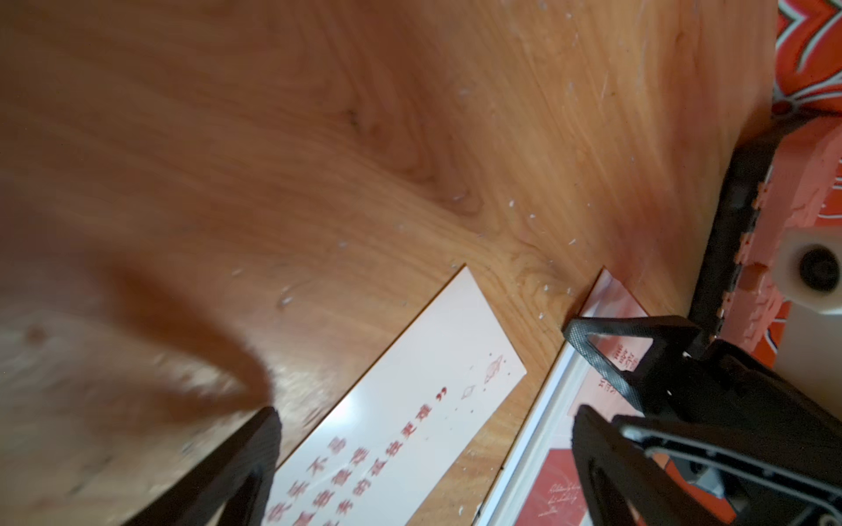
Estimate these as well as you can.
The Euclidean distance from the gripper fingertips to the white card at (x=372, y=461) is 59 millimetres.
